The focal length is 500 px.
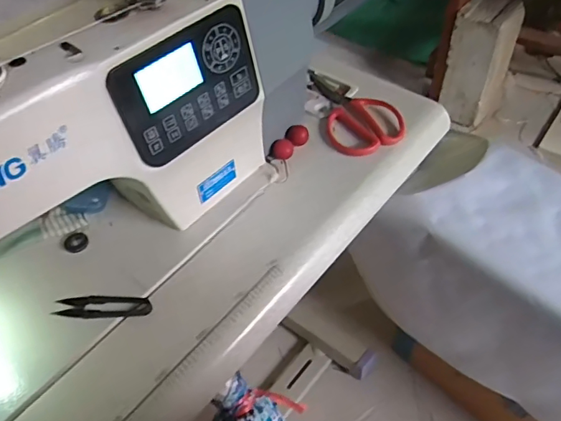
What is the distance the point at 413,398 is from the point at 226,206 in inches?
30.89

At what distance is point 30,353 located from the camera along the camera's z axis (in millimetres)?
488

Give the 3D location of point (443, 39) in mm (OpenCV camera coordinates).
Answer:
(523, -550, 1577)

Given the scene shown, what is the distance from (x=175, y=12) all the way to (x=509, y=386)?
815 millimetres

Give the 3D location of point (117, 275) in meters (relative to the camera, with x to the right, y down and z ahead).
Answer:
(-0.169, 0.068, 0.534)

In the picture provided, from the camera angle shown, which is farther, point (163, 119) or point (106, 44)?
point (163, 119)

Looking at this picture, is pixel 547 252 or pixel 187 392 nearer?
pixel 187 392

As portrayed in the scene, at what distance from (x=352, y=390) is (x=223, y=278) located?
746 millimetres

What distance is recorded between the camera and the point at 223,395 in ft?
2.108

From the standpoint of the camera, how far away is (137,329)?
491 mm

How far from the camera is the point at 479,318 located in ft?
2.726

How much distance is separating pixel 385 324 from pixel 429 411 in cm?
21.3

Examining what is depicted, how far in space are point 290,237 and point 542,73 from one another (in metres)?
1.722

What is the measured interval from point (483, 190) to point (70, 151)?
677 mm

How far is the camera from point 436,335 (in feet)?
3.087

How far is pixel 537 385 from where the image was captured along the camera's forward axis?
80.7 cm

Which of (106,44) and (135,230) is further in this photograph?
(135,230)

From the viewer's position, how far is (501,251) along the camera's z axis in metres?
0.757

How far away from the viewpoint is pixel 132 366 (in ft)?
1.537

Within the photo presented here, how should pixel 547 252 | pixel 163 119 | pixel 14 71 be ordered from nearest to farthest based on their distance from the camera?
pixel 14 71
pixel 163 119
pixel 547 252

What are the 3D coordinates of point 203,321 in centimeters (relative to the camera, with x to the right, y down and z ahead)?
(-7.4, 10.7, 49.1)

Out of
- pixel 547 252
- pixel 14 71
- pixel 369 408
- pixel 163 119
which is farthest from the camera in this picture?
pixel 369 408

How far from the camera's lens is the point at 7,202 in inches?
15.45
